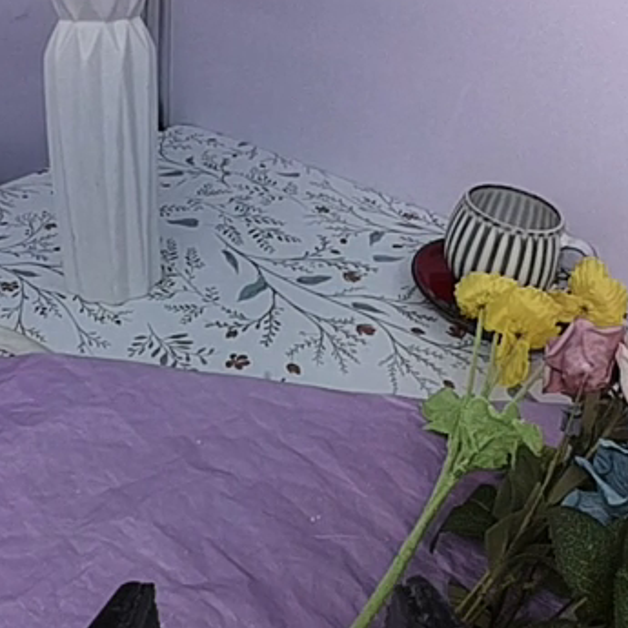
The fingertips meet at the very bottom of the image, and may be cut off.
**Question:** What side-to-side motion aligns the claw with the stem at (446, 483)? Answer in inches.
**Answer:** 3.8 to the right

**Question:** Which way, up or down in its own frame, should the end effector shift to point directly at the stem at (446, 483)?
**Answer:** down

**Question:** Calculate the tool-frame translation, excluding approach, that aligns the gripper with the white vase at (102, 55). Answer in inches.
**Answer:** 4.1 to the left; 2.6 up

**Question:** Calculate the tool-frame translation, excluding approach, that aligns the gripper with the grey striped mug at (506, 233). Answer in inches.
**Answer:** 7.3 to the right; 2.6 down

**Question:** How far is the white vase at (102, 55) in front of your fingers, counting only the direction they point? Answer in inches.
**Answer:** 13.3

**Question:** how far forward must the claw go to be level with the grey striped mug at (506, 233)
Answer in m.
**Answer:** 0.361

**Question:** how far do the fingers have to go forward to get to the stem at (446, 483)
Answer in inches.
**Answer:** 6.9

